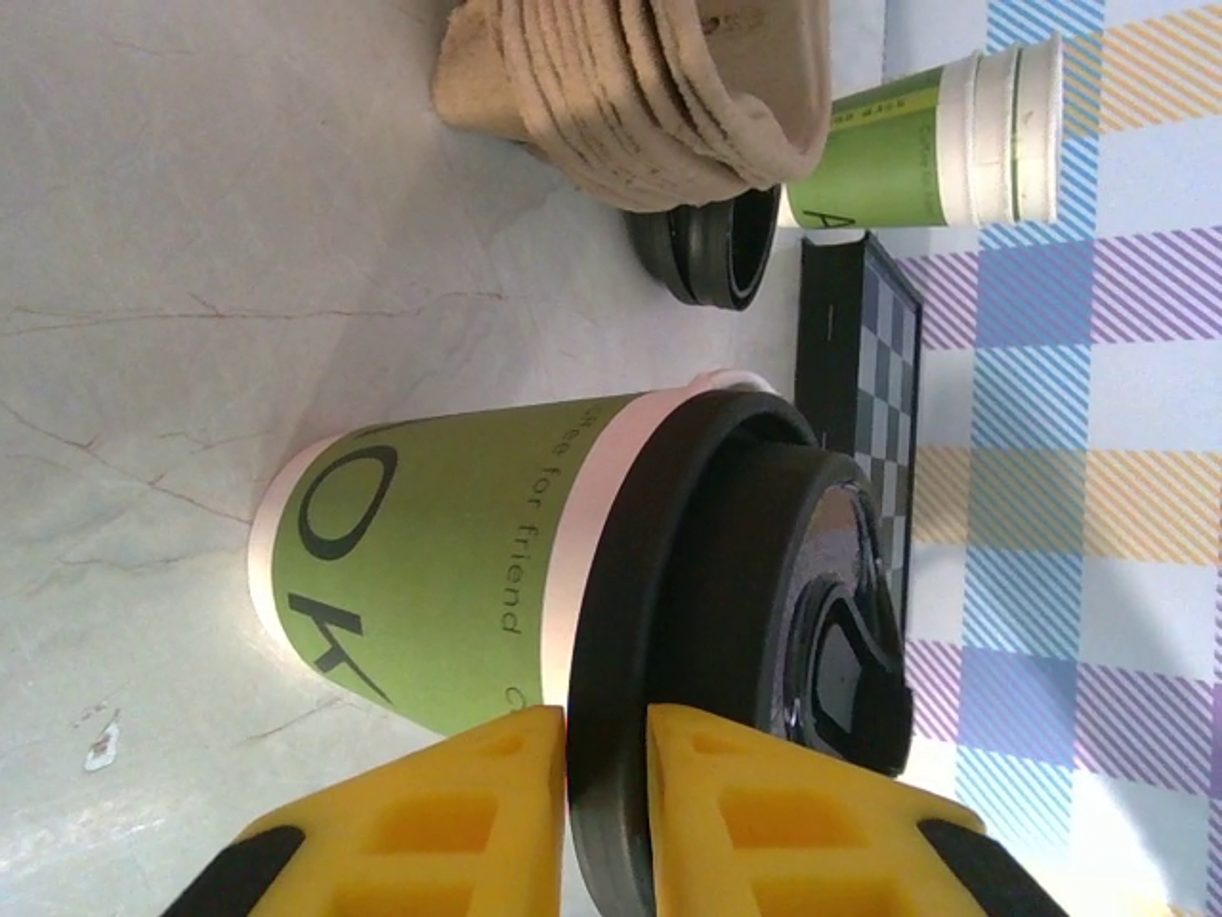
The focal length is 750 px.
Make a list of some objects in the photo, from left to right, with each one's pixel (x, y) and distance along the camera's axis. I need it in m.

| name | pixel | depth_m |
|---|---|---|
| green paper cup | [436, 572] | 0.125 |
| black checkered box | [860, 316] | 0.466 |
| green paper cup | [898, 151] | 0.380 |
| green paper cup | [991, 172] | 0.360 |
| green paper cup | [1039, 85] | 0.344 |

